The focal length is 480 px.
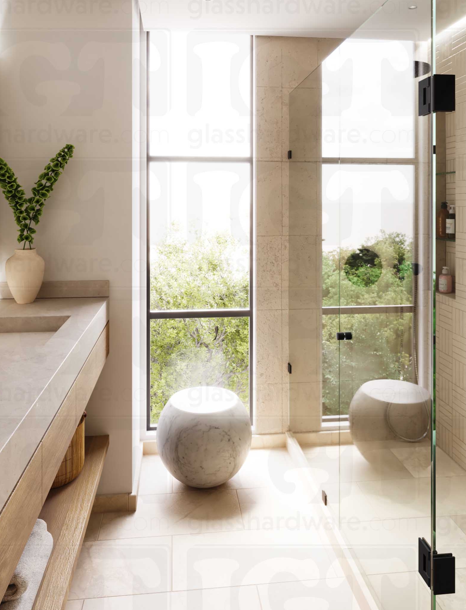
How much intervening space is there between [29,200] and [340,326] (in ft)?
4.91

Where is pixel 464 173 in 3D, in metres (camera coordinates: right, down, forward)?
(0.58, -0.33, 1.21)

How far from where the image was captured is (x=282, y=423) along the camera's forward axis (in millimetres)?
3175

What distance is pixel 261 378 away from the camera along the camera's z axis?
311 cm

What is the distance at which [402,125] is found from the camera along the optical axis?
1416 millimetres

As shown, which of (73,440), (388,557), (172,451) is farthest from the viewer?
(172,451)

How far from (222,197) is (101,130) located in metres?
0.93

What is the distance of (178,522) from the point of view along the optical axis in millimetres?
2385

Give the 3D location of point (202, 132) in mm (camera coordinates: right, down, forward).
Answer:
(-193, -1081, 2974)

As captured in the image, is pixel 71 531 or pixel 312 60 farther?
pixel 312 60

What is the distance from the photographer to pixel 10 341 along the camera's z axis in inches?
68.8

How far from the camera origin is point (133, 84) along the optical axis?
2.36 m

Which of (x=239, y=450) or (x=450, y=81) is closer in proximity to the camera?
(x=450, y=81)

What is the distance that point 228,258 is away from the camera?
3076 millimetres

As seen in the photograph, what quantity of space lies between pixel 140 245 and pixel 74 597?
176 centimetres

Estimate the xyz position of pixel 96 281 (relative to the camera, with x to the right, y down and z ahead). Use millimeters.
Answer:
(-681, -118, 2407)

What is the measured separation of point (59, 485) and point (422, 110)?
1.92 m

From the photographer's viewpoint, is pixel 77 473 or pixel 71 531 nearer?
pixel 71 531

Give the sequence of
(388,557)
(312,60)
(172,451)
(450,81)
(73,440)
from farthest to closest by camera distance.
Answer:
(312,60)
(172,451)
(73,440)
(388,557)
(450,81)

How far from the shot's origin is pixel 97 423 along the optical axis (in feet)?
8.15

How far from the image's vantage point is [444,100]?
120 centimetres

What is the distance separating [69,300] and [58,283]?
12 cm

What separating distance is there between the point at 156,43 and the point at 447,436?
2.72 meters
